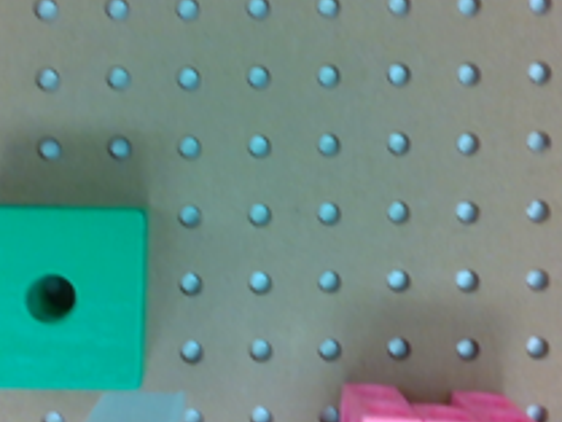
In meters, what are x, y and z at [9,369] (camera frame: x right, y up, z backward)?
(-0.089, -0.052, -0.269)

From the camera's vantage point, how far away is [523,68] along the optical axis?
0.307 m

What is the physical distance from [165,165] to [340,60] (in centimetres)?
7.4

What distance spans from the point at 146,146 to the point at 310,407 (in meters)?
0.114

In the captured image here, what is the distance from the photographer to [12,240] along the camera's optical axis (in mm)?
267

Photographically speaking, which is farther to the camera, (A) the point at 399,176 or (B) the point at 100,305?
(A) the point at 399,176

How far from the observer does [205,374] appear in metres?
0.306

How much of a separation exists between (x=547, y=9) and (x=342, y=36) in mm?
74

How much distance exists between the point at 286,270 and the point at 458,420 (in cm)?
7.8

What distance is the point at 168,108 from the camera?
0.297 meters

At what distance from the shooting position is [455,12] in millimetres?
303

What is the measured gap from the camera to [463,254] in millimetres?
310

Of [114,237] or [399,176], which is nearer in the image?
[114,237]

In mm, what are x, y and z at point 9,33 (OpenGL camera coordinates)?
(-98, 64, -291)

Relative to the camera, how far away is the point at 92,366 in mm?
271

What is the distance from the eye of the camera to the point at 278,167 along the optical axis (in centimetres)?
30.2

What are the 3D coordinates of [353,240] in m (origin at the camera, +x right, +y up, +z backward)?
(0.027, -0.011, -0.307)

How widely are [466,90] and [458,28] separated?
2.3 centimetres

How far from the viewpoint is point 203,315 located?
304 millimetres

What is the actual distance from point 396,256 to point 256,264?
0.052m
